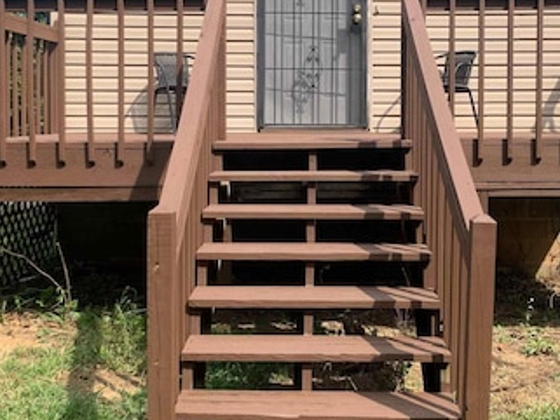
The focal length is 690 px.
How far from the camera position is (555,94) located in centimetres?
545

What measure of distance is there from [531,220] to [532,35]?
1503 mm

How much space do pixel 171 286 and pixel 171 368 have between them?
0.94 feet

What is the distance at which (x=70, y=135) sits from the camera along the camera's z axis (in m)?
5.13

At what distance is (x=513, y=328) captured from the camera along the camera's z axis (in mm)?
4254

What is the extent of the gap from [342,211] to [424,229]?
0.42 meters

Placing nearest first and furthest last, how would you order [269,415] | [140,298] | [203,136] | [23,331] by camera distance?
[269,415]
[203,136]
[23,331]
[140,298]

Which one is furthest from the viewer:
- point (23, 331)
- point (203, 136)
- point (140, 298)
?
point (140, 298)

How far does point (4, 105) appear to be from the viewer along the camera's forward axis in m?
3.86

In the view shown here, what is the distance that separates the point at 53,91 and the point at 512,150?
10.9ft

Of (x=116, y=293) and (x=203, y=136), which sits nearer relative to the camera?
(x=203, y=136)

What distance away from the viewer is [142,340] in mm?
3869

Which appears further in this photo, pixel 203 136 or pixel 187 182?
pixel 203 136

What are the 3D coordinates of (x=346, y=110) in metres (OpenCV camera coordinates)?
(0.56, -0.84, 5.74)

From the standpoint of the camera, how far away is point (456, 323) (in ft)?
8.45

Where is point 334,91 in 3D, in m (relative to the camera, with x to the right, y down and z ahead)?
(0.45, -1.00, 5.72)

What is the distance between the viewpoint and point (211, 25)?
3587mm

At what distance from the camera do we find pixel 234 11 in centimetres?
556

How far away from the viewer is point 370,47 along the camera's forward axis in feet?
18.2

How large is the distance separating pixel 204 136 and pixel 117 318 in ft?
4.12

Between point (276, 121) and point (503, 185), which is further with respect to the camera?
point (276, 121)

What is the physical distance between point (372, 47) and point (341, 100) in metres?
0.51

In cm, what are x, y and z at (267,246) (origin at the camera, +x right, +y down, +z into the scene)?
(-5, 17, 342)
